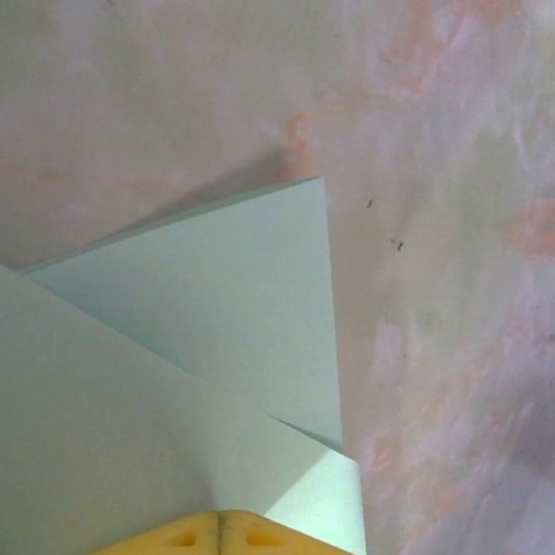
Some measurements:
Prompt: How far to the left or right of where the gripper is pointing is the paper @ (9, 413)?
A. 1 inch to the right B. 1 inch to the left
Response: B. 1 inch to the left

